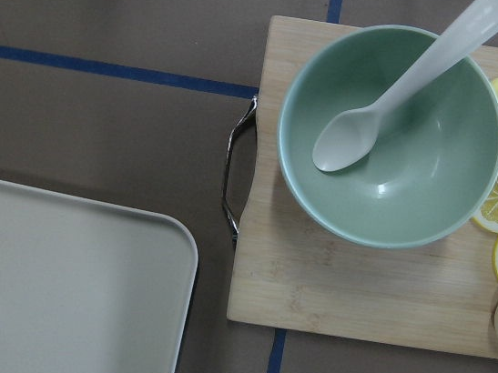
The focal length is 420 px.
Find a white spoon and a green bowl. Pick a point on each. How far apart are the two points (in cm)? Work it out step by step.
White spoon: pixel (349, 136), depth ≈ 29.1 cm
Green bowl: pixel (428, 174), depth ≈ 29.6 cm
Offset in the image plane ≈ 6.2 cm
Depth offset = 29.6 − 29.1 = 0.5 cm
Total distance = √(offset in the image plane² + depth offset²) = √(6.2² + 0.5²) = 6.2 cm
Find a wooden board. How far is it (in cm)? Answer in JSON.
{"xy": [430, 297], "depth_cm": 32.7}
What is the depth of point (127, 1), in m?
0.34
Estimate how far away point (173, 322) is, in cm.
33.1
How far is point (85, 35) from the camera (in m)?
0.34
